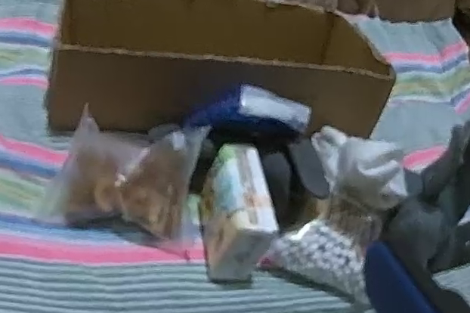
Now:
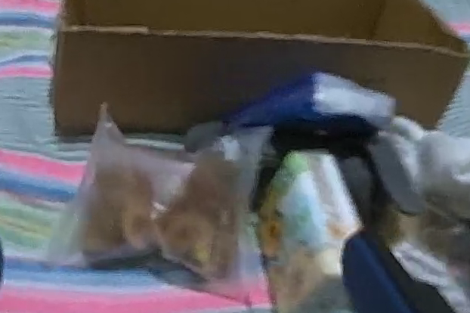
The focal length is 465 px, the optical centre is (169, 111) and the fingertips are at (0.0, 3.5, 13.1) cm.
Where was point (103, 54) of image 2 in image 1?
[89, 68]
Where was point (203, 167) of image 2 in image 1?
[156, 153]
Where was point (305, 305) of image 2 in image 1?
[225, 257]
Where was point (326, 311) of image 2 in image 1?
[241, 263]
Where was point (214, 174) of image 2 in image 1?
[164, 158]
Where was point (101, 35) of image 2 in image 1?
[87, 54]
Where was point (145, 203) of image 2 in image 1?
[112, 176]
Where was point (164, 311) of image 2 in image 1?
[123, 260]
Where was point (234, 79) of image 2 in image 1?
[192, 91]
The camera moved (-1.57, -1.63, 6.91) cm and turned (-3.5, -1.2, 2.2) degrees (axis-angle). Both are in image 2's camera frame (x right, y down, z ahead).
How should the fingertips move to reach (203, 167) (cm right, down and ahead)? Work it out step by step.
In image 1: (156, 153)
Lens distortion: small
With the camera's turn undone = (156, 153) rotated by (3.5, 1.2, -2.2) degrees = (167, 125)
Shift in y = 125 - 167 = -42 px
Pixels from centre = 125 - 111 = 14 px
Depth = (focal length * move down - pixels from centre * move ahead) / shift = (465 * (-1.63) - 14 * 6.91) / (-42) = (-757.95 - 96.74) / (-42) = -854.69 / (-42) = 20.3 cm
Right of the camera = (x - centre x) * depth / focal length = (203 - 169) * 20.3 / 465 = 1.5 cm
Down from the camera = (y - centre y) * depth / focal length = (167 - 111) * 20.3 / 465 = 2.4 cm
From the fingertips = (right, down, depth) - fingertips = (1.5, 2.4, 20.3) - (0.0, 3.5, 13.1) = (1.5, -1.1, 7.2) cm
Is that point where the fingertips would close? no
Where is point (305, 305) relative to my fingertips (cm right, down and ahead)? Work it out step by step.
In image 1: (225, 257)
Lens distortion: too large to triangulate
Estimated depth ≈ 16.4 cm
Right of the camera ≈ 5.3 cm
Down from the camera ≈ 7.5 cm
From the fingertips = (right, down, depth) - fingertips = (5.3, 7.5, 16.4) - (0.0, 3.5, 13.1) = (5.3, 4.0, 3.3) cm
Is that point where the fingertips would close? no
